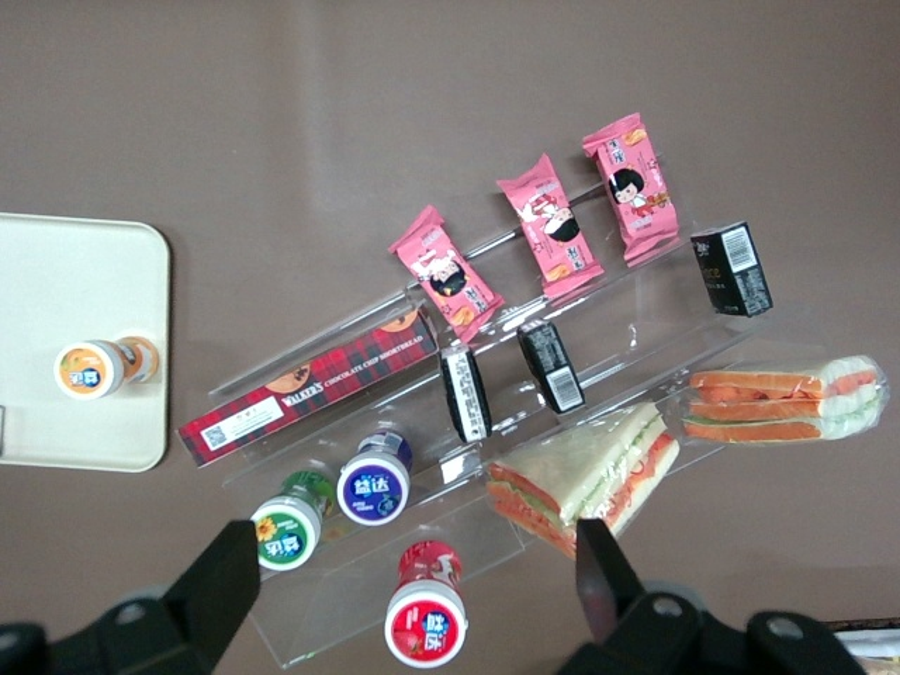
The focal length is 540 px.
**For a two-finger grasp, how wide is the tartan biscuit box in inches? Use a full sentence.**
A gripper closing on the tartan biscuit box needs an opening of about 1.6 in.

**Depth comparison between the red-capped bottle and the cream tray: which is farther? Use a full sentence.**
Looking at the red-capped bottle and the cream tray, the one further back is the cream tray.

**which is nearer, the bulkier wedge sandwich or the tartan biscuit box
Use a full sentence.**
Of the bulkier wedge sandwich and the tartan biscuit box, the one in front from the camera's view is the bulkier wedge sandwich.

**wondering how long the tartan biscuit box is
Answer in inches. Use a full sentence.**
The true length of the tartan biscuit box, not its pixel size, is 9.3 in.

